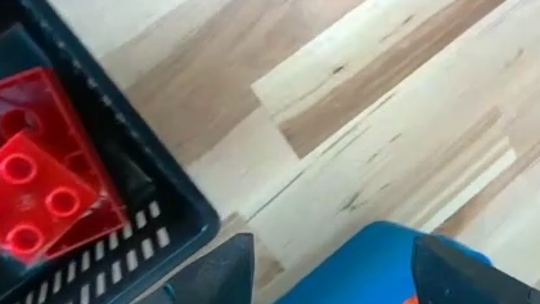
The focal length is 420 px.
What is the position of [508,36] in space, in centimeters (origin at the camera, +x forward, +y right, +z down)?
(22.7, 13.3, -6.4)

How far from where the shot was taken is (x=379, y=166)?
22.1 centimetres

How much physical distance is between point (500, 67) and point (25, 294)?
0.262 m

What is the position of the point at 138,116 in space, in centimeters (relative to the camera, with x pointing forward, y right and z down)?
(13.4, -4.0, -1.1)

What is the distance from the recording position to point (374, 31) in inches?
8.11

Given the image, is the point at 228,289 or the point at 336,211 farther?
the point at 336,211

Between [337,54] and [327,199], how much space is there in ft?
0.239

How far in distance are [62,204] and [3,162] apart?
2.1 centimetres

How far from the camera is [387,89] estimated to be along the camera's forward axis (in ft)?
0.702

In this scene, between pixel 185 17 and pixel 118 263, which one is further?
pixel 185 17

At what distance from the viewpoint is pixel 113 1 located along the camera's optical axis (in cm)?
17.5

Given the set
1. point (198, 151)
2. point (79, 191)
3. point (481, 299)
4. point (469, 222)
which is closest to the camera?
point (481, 299)

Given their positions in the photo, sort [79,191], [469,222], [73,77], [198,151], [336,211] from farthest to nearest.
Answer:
[469,222] > [336,211] > [198,151] > [73,77] > [79,191]

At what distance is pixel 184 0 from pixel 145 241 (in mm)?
100

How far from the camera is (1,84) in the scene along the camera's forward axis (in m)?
0.150

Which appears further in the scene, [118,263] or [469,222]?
[469,222]

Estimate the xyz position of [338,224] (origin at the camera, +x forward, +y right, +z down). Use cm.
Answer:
(22.2, 3.7, 3.9)

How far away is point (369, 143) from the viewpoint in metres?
0.217

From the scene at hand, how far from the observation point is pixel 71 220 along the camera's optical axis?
141 mm

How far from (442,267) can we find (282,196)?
130 mm

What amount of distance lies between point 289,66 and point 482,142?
12.6 centimetres

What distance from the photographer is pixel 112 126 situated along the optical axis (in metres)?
0.177

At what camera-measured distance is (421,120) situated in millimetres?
223
